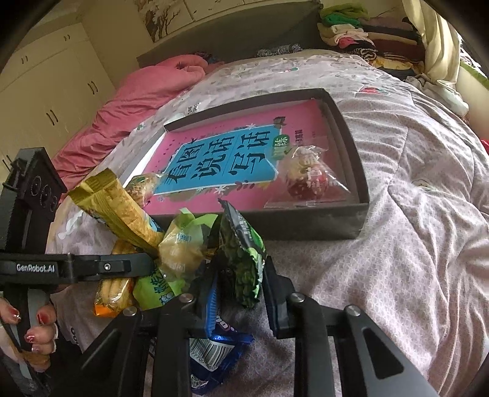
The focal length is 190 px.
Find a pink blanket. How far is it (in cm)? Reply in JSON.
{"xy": [150, 87], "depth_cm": 58.4}
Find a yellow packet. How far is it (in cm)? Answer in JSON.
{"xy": [101, 196], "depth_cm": 8.6}
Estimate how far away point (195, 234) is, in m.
0.11
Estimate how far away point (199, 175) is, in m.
0.21
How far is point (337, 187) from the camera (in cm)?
11.1
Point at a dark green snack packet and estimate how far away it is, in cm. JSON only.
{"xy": [241, 245], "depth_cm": 9.5}
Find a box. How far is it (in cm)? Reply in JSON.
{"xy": [226, 152], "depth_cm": 22.3}
